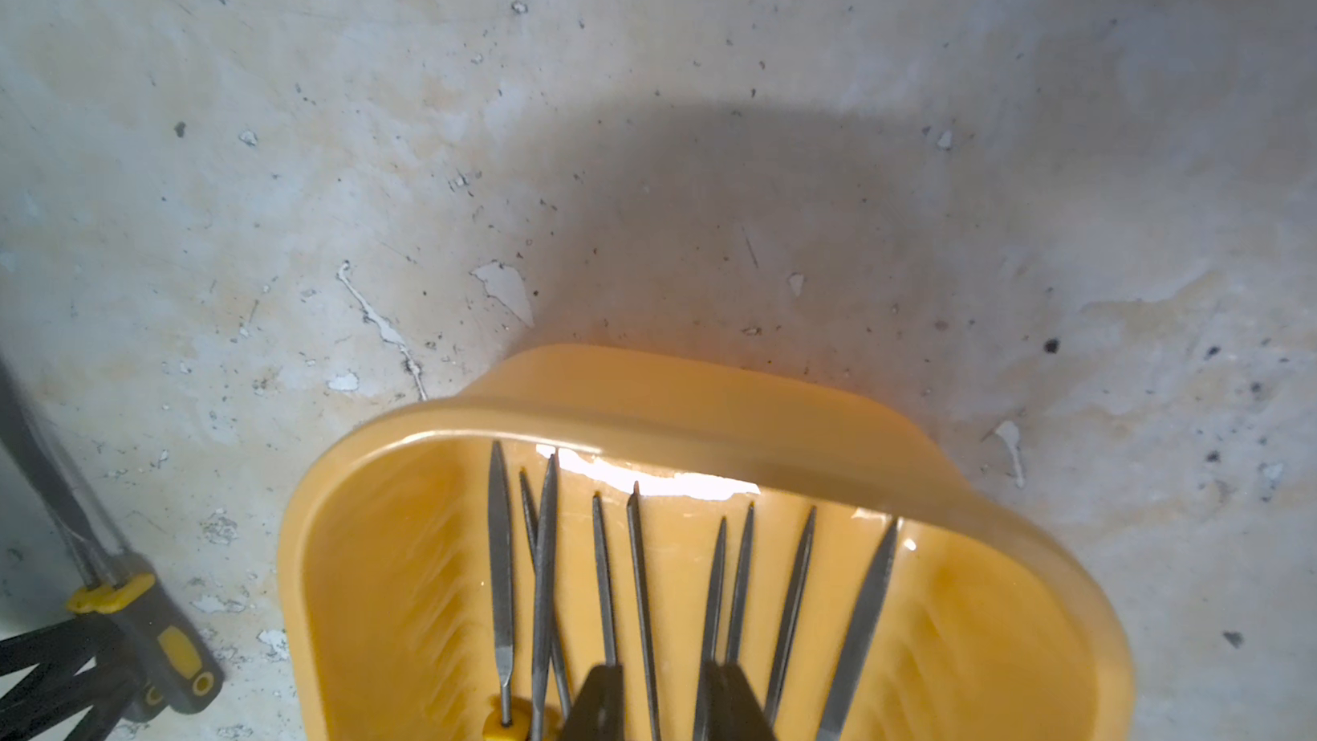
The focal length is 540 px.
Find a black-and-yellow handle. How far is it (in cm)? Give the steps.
Position in the image: (177, 661)
Edges: (105, 584), (203, 709)
Size in pixels = sqrt((203 - 105)^2 + (709 - 584)^2) = 159 px
Real size ≈ 6.1 cm
Depth = focal length * real size / size in pixels = 540 * 6.1 / 159 = 20.7 cm
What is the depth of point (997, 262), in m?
0.132
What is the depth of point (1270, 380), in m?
0.134
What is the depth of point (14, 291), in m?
0.173
